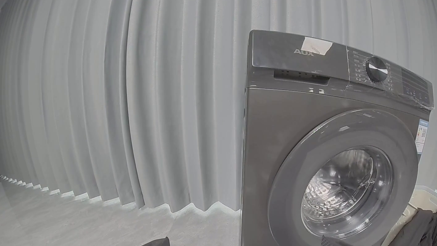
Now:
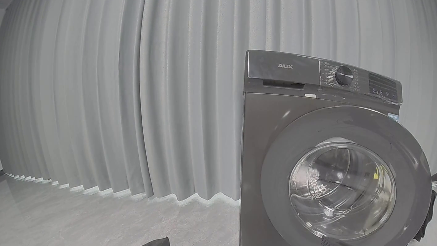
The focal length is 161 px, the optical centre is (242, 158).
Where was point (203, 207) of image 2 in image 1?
[199, 219]
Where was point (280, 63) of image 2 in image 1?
[297, 49]
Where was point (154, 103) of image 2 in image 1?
[143, 103]
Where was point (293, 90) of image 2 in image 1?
[312, 86]
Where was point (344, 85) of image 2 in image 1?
[377, 82]
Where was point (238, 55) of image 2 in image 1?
[239, 50]
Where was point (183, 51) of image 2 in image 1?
[176, 44]
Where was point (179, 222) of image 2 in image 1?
[172, 238]
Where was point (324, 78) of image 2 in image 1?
[353, 71]
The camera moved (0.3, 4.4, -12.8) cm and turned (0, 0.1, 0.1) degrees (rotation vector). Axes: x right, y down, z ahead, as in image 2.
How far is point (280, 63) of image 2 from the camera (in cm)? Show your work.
In image 1: (297, 49)
Lens distortion: too large to triangulate
Depth ≈ 40.9 cm
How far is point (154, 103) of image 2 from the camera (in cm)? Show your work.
In image 1: (143, 103)
Lens distortion: too large to triangulate
Depth ≈ 92.5 cm
